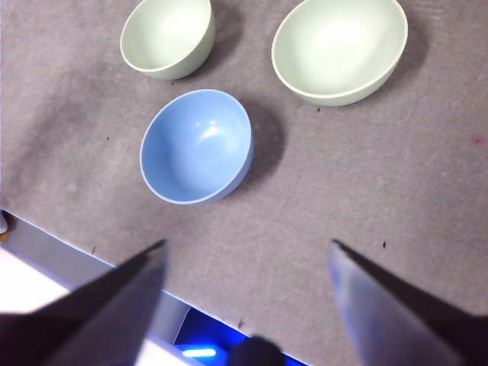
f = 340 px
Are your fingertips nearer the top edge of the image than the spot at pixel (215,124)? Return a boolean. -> False
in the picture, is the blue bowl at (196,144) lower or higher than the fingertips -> Higher
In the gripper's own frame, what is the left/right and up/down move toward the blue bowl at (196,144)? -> Left by 0.068 meters, then down by 0.042 meters
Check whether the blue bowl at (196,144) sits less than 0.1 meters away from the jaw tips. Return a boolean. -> False
